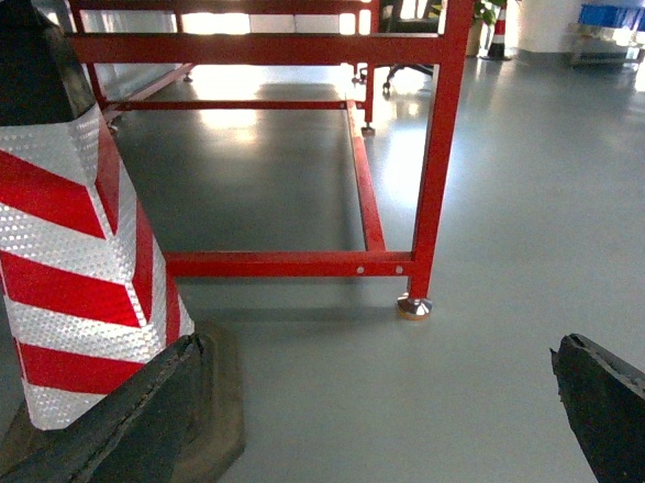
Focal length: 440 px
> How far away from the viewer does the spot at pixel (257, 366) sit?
approximately 33.7 in
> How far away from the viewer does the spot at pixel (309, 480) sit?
approximately 25.8 in
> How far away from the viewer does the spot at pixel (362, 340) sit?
approximately 35.8 in
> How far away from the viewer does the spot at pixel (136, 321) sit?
approximately 23.1 in
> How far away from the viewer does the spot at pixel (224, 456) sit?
approximately 26.4 in
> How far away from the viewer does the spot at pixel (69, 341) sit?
approximately 22.7 in
